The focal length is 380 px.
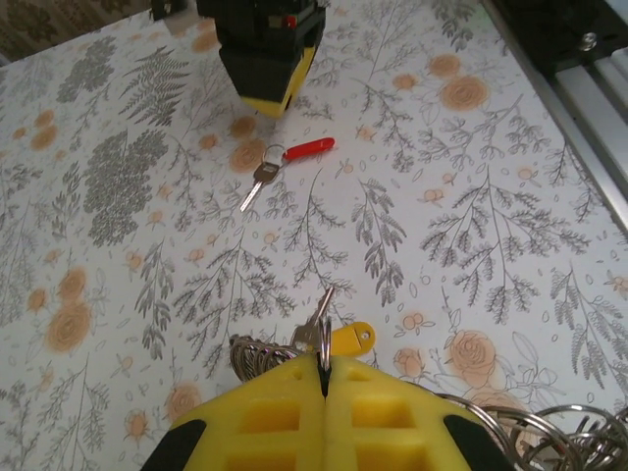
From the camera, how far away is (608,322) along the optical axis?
223 mm

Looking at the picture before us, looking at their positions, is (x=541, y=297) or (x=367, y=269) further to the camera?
(x=367, y=269)

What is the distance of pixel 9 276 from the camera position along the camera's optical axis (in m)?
0.381

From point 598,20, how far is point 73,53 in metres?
0.655

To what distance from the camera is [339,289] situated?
0.916 feet

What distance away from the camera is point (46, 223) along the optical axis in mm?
404

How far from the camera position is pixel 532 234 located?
25.9 cm

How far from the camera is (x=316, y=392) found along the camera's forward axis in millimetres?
72

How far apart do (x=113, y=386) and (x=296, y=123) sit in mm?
275

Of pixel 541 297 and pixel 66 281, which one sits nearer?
pixel 541 297

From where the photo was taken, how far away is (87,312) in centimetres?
33.3

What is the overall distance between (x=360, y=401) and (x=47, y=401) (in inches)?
13.31

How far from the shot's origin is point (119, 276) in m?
0.342

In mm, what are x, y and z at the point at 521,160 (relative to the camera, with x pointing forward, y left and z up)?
(286, -154, 57)

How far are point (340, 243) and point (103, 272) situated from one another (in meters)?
0.223

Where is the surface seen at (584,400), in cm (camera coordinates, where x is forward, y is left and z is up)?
(20.9, -14.8, -9.1)

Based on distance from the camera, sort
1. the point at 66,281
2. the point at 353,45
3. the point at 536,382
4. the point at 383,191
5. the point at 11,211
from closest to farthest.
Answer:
the point at 536,382 → the point at 383,191 → the point at 66,281 → the point at 353,45 → the point at 11,211

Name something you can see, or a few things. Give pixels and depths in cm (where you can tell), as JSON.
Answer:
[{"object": "red tag", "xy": [305, 148], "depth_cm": 33.9}, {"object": "keyring", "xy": [324, 339]}, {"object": "yellow tag", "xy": [349, 340], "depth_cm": 25.7}]
